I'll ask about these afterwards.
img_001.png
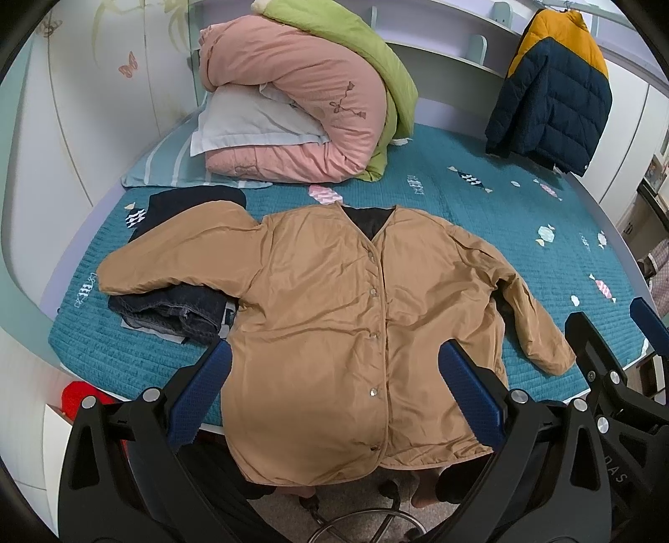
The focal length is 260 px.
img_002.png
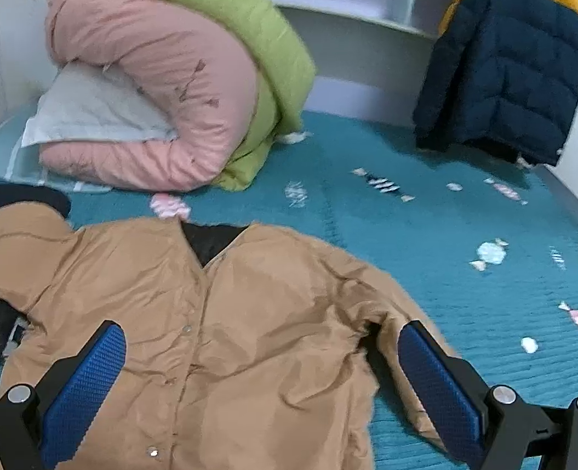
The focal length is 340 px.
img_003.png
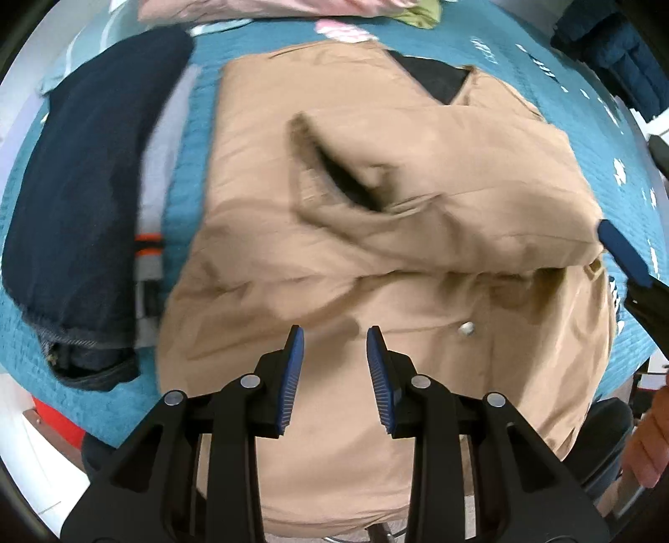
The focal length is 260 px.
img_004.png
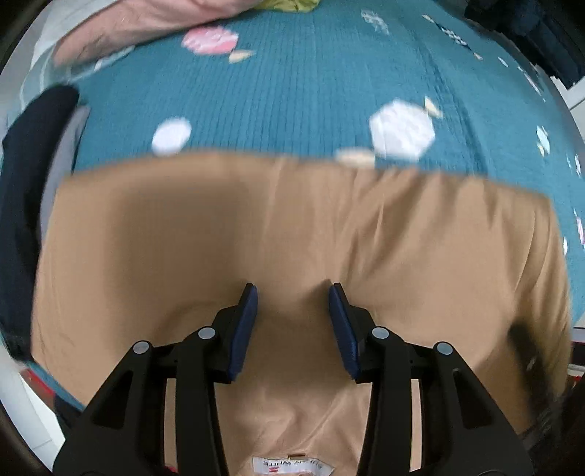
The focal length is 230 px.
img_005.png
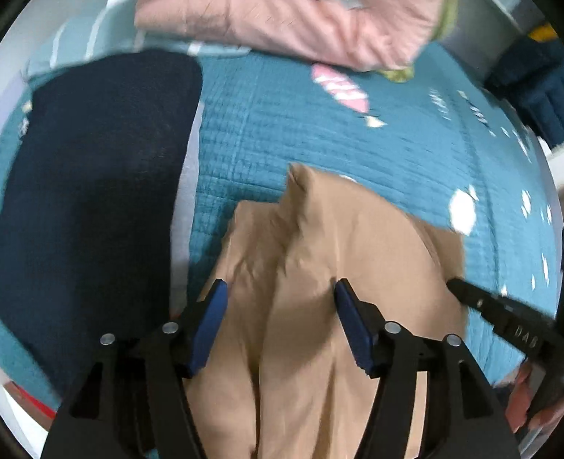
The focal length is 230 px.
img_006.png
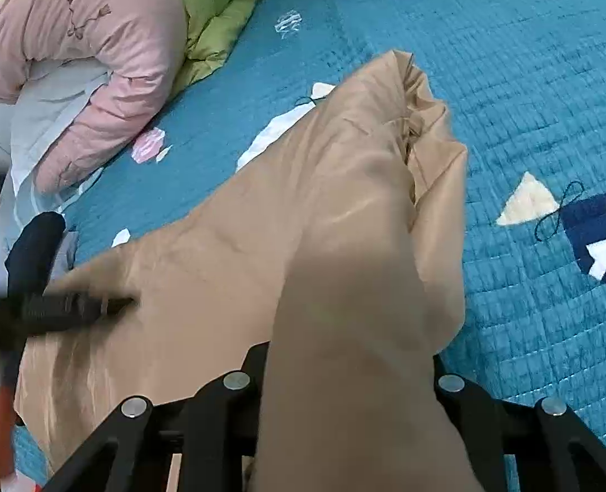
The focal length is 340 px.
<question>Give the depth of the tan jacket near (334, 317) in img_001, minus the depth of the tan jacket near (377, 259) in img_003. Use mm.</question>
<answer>230</answer>
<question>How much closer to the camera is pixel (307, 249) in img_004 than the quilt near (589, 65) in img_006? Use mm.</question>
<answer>23</answer>
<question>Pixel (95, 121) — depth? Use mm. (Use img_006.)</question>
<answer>460</answer>
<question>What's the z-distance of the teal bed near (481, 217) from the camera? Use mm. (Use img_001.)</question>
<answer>635</answer>
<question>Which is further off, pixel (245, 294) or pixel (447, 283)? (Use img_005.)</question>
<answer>pixel (447, 283)</answer>
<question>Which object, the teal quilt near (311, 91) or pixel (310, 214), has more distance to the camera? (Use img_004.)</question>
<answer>teal quilt near (311, 91)</answer>
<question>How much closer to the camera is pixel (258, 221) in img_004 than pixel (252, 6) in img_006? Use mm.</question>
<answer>389</answer>
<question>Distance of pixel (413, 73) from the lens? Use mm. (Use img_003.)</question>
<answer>208</answer>
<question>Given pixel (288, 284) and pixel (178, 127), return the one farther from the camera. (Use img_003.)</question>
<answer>pixel (178, 127)</answer>
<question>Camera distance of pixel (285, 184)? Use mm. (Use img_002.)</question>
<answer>777</answer>
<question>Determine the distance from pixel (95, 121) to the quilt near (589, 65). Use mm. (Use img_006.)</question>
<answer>634</answer>
